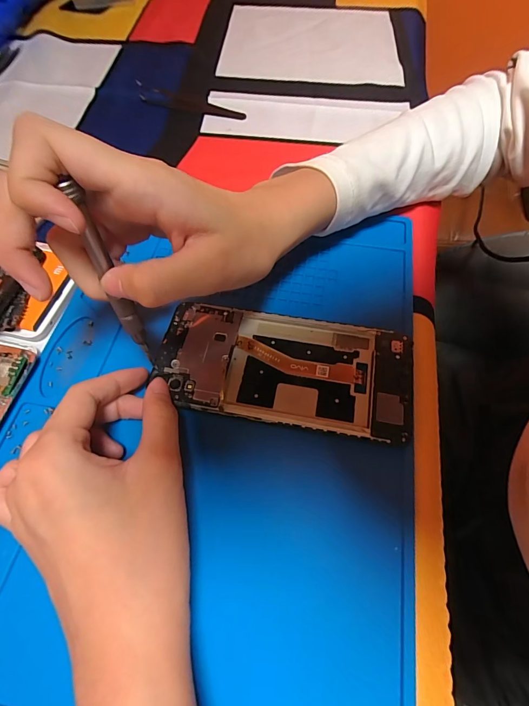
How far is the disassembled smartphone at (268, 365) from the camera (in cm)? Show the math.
Opposite edges: (159, 350), (413, 393)
True size across the line of sight ≈ 15.3 cm
Size in pixels = √((413 - 159)² + (393 - 350)²) = 258 px
Focal length ≈ 350 px
Distance from the camera = focal length × true size / size in pixels = 350 × 15.3 / 258 = 20.8 cm
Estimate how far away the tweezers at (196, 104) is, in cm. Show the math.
Opposite edges: (137, 86), (245, 119)
True size across the line of sight ≈ 11.3 cm
Size in pixels = √((245 - 137)² + (119 - 86)²) = 113 px
Distance from the camera = focal length × true size / size in pixels = 350 × 11.3 / 113 = 35.0 cm
